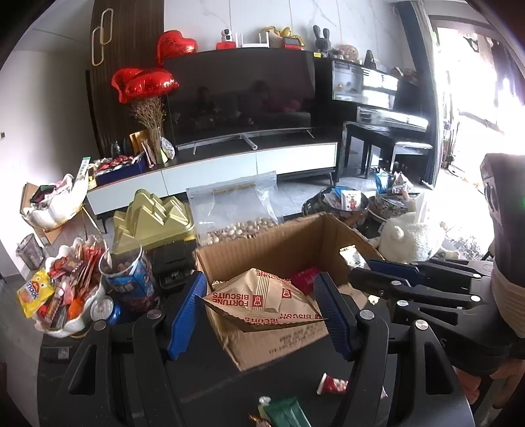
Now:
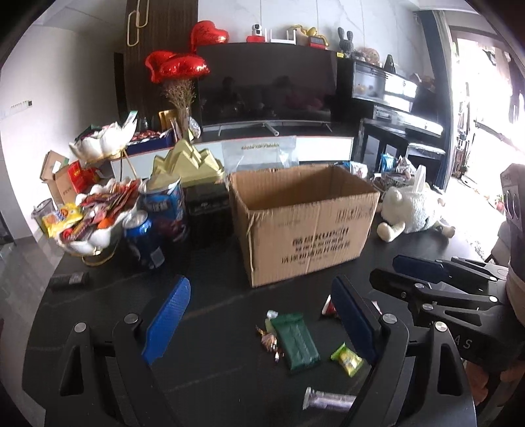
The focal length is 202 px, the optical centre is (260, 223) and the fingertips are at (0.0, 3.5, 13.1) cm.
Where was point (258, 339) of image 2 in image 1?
[253, 423]
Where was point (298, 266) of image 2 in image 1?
[288, 349]
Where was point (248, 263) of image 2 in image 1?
[232, 359]
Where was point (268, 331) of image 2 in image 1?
[262, 418]
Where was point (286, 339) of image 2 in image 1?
[280, 425]
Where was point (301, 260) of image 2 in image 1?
[291, 345]
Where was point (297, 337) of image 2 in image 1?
[292, 422]
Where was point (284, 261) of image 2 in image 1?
[272, 351]
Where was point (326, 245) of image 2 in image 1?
[320, 327]
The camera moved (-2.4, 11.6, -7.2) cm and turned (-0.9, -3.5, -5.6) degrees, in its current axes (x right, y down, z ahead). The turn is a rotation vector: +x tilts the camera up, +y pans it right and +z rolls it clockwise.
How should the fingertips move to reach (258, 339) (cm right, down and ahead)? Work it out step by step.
Match in image 1: (253, 423)
Lens distortion: too large to triangulate
Depth ≈ 26.4 cm
Right of the camera ≈ -0.2 cm
Down from the camera ≈ 17.1 cm
Offset = (right, down, depth) − fingertips = (-0.2, 17.1, 26.4) − (0.0, 3.5, 13.1) = (-0.2, 13.6, 13.3) cm
If I closed now, would that point be between the fingertips? no
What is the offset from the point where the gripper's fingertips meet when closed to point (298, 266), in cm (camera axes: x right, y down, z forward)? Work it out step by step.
Match in image 1: (288, 349)
Lens distortion: too large to triangulate
Depth ≈ 33.1 cm
Right of the camera ≈ 6.4 cm
Down from the camera ≈ 7.3 cm
Offset = (right, down, depth) − fingertips = (6.4, 7.3, 33.1) − (0.0, 3.5, 13.1) = (6.4, 3.8, 20.0) cm
If I closed now, would that point be between the fingertips? no
